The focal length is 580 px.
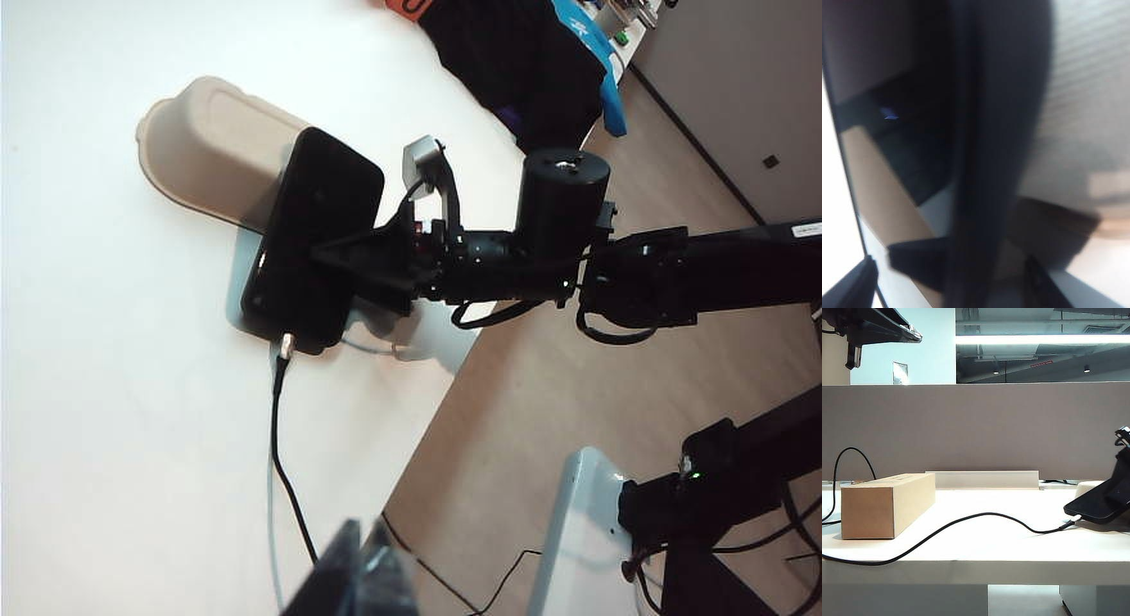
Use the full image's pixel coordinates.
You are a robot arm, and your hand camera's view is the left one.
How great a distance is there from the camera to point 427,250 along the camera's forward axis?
0.42 meters

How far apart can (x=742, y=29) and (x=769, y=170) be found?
82.2 centimetres

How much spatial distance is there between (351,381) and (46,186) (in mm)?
246

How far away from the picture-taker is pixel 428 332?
1.809ft

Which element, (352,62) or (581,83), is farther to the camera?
(581,83)

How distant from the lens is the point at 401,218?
1.382 feet

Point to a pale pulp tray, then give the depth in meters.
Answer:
(207, 146), 0.419 meters

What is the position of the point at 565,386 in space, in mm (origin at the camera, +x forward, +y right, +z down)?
(2058, 507, 273)

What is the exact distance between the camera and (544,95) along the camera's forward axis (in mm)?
851

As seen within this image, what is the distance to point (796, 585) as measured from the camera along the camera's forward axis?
2.49m

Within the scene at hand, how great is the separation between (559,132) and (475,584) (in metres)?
1.06

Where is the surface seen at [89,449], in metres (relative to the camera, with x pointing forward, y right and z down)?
(0.322, -0.183, 0.077)

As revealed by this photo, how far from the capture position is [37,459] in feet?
1.00

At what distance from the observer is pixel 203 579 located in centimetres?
32.8

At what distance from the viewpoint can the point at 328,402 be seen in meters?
0.44

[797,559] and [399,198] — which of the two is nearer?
[399,198]

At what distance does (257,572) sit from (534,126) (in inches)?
28.26
